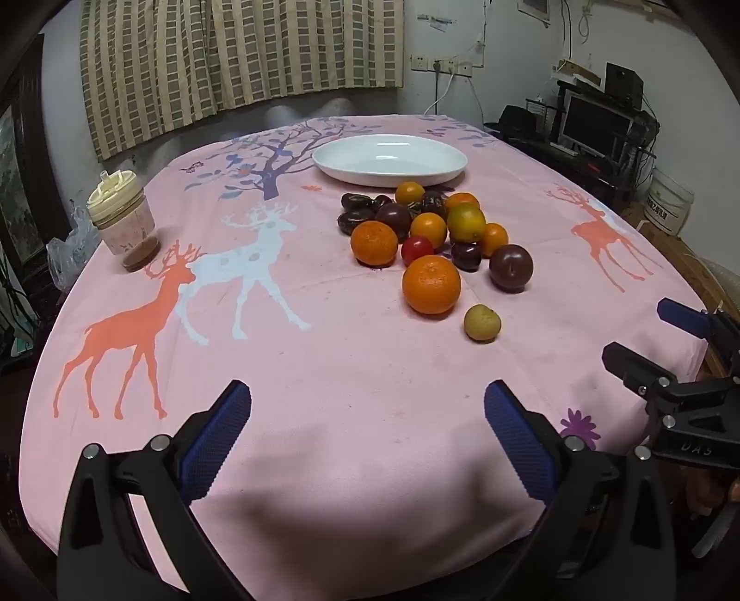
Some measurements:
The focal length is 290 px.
Tell me the distance from the camera to the pink deer-print cloth near <323, 370>. Use centimetres. Number only.
18.5
Based on this photo, what's the distance between the spot at <151, 320> and the pink deer-print cloth near <323, 370> (centimetres)? Number only.
18.4
Report the depth value at the spot at <571, 360>. Use centimetres. Number only.
17.1
For this image, determine the depth of the white plate near <390, 159>. Use centimetres. Number only.
46.0
Is the spot at <536, 241> less than 53 cm from the camera? (yes/no)
Yes.
Tell me which of the spot at <328, 449> and the spot at <455, 531> is more distant from the lens.
spot at <328, 449>
Please estimate how far the spot at <358, 103> lies from the white plate near <390, 159>. Use centimetres. Number only.
87.5
